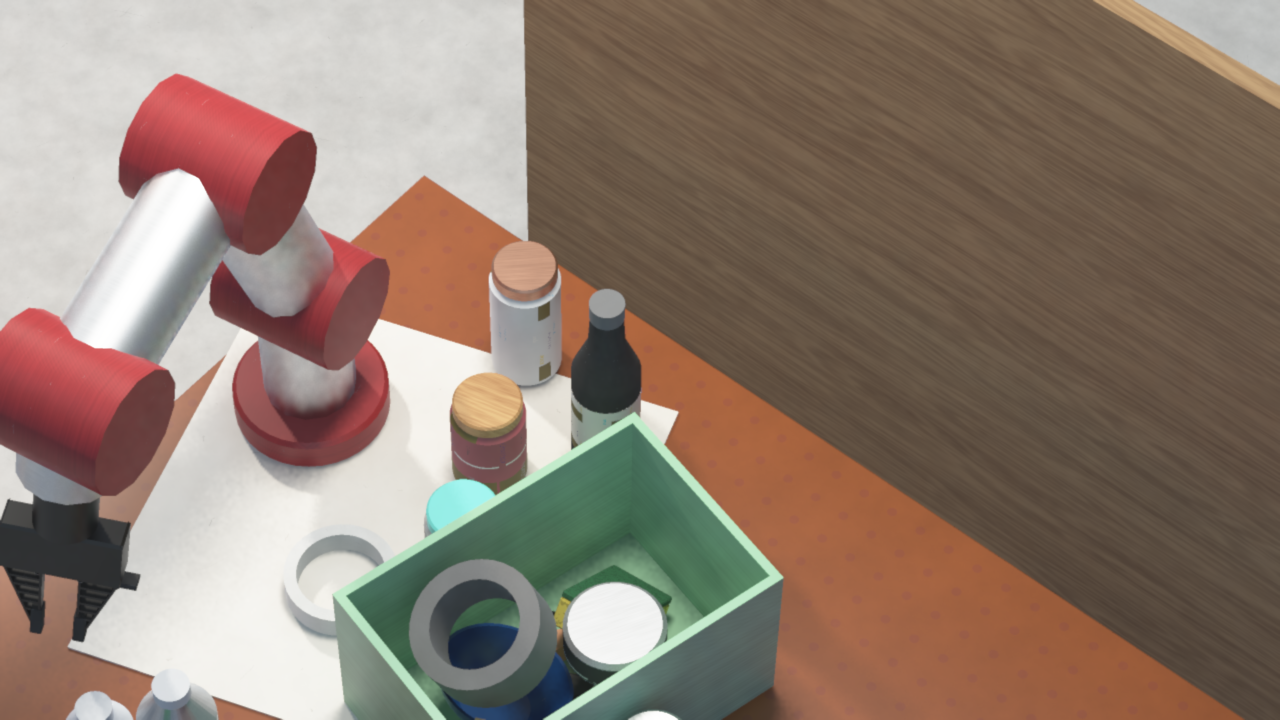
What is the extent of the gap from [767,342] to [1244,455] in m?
0.568

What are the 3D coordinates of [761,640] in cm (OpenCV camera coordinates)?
(9.9, 22.9, 278.4)

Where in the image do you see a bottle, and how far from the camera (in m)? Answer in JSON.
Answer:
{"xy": [604, 371], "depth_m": 2.850}

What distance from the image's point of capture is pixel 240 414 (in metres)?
2.980

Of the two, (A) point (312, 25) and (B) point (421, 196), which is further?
(A) point (312, 25)

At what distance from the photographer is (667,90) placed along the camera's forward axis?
3.117 meters

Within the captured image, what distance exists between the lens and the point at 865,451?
3306mm

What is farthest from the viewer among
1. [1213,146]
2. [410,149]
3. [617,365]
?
[410,149]

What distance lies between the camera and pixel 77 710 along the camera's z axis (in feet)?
8.886

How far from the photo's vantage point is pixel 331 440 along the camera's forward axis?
2.962m

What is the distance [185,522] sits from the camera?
2.951 m

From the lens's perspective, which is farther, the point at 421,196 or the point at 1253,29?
the point at 1253,29

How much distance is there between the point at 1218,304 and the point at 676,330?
2.478ft

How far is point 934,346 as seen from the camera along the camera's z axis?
3102 mm

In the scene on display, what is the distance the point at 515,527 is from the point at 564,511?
54 mm

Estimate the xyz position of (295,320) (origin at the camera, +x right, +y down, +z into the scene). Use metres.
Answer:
(-0.287, -0.033, 2.834)

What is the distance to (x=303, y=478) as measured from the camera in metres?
2.980

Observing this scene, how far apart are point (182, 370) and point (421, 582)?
1219mm
